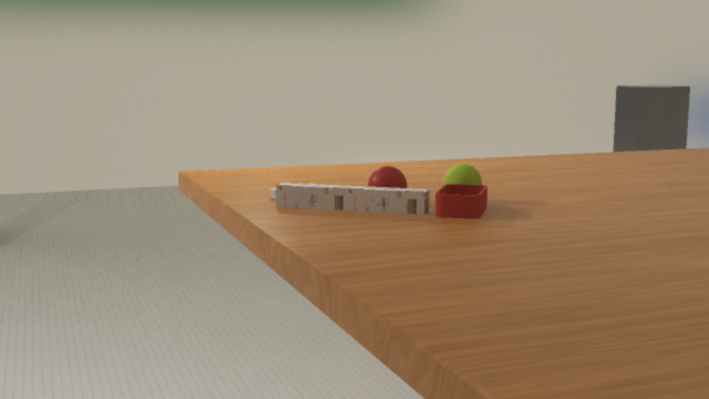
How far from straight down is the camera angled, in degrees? Approx. 81°.
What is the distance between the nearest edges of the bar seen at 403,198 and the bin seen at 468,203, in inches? Approx. 0.4 in.
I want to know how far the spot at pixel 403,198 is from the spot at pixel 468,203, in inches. Approx. 2.7 in.
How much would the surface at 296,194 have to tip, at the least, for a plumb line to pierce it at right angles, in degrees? Approx. 90°.
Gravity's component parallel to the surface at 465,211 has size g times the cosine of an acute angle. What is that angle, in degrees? Approx. 0°.
